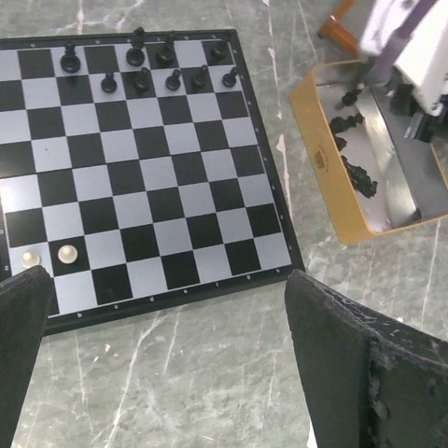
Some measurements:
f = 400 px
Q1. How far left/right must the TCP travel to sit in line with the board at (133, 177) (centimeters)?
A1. left: 4.2 cm

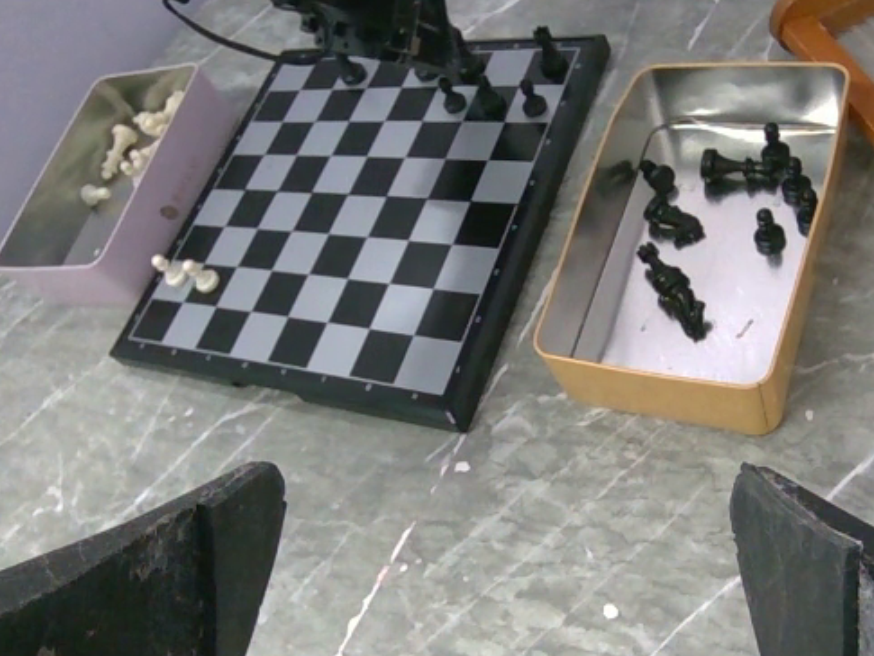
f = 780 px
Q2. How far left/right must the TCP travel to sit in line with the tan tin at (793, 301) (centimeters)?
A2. right: 11.9 cm

